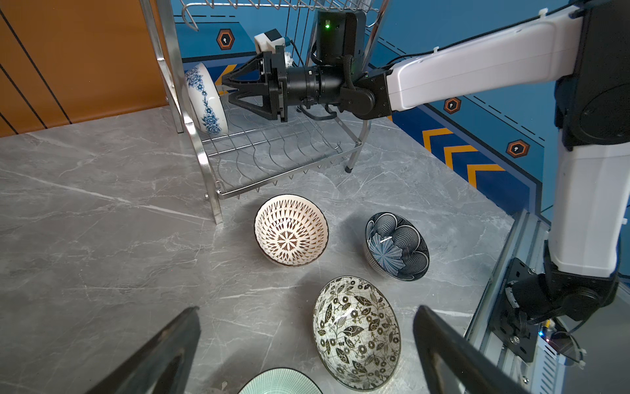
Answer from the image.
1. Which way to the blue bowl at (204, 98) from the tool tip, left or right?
left
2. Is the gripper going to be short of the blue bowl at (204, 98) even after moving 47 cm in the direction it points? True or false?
false
